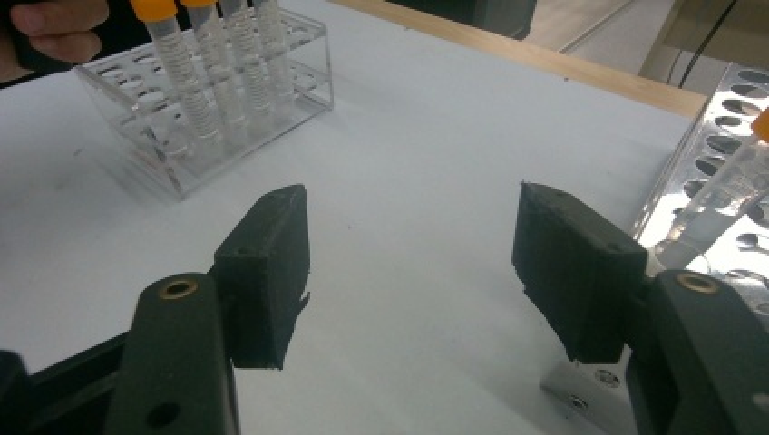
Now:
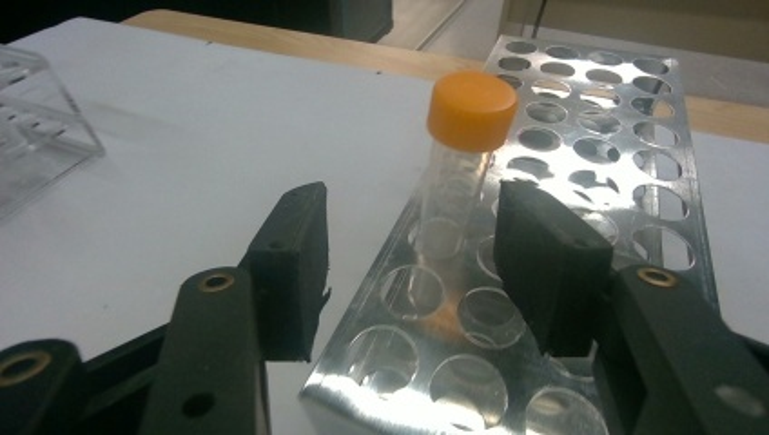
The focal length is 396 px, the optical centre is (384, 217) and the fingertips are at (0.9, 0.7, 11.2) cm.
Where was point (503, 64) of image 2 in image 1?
[735, 90]
